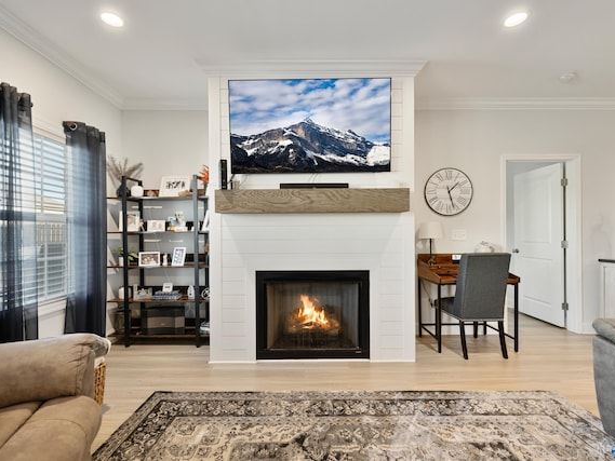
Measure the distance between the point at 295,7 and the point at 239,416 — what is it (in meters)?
2.66

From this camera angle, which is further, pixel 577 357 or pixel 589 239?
pixel 589 239

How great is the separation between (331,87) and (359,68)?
0.97 feet

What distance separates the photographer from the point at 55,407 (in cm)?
136

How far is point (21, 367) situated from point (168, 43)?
243 cm

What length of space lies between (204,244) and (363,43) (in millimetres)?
2503

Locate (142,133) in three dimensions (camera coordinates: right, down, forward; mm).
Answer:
(-1880, -1106, 3949)

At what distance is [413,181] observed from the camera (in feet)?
10.1

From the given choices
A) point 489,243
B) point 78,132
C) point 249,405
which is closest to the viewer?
point 249,405

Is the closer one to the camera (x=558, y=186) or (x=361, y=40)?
(x=361, y=40)

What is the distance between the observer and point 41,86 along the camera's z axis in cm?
281

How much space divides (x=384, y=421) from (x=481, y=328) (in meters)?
2.40

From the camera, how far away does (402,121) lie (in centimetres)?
309

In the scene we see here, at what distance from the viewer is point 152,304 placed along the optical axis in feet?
12.3

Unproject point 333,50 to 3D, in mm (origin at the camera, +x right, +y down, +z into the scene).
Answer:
(212, -1474, 2829)

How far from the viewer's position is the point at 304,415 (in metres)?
2.18

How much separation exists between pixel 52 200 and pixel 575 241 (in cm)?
534

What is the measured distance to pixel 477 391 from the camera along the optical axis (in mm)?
2482

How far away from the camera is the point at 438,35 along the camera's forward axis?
103 inches

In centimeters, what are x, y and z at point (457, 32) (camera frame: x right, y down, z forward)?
(112, -147, 258)

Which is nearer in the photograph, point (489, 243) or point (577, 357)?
point (577, 357)

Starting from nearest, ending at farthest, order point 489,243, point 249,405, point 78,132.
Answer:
point 249,405
point 78,132
point 489,243

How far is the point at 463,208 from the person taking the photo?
12.8 feet
